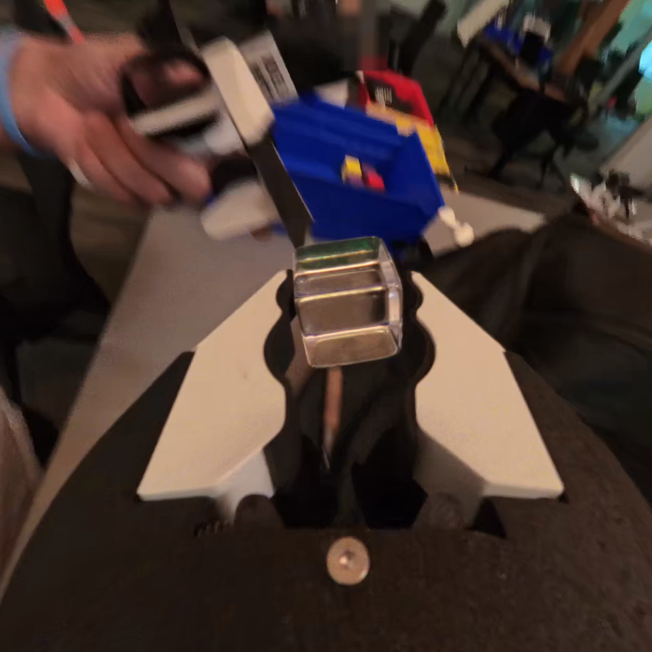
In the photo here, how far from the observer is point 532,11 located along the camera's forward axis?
14.004ft

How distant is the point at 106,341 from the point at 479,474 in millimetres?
345

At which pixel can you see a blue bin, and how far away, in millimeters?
(366, 172), 582 millimeters

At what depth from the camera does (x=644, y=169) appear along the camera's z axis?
405.5 cm

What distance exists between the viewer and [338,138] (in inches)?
21.97

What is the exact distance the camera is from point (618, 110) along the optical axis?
4.286 m

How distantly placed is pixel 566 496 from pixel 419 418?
2.8 centimetres

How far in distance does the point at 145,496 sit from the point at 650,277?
27.9 cm

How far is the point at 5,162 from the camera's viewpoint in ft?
5.316

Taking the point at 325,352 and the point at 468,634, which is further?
the point at 325,352

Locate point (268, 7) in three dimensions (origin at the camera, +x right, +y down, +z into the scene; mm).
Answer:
(-359, -2087, 2317)

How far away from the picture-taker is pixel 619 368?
7.98 inches

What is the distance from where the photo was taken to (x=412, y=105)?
1.522 m

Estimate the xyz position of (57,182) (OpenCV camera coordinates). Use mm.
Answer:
(-493, -268, 703)

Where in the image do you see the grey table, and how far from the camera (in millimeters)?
(186, 278), 391 millimeters

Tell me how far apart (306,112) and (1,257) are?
669 mm

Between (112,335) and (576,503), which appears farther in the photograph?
(112,335)

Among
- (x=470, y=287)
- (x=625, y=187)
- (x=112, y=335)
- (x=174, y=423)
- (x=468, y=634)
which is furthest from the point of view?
(x=625, y=187)

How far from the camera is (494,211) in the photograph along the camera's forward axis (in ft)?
2.256

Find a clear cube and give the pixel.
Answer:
(345, 311)
